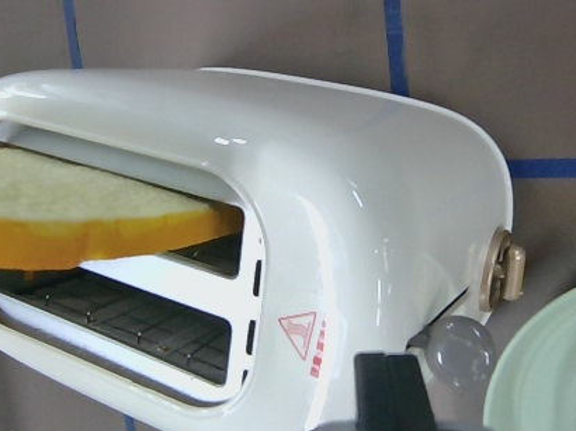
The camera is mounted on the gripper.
> How far must you still advance to be level with the toaster at pixel x=372, y=195, in centimeters?
5.4 centimeters
> Does pointing the jaws straight at the toaster at pixel x=372, y=195 require an upward or a downward shift in the gripper camera image?
up
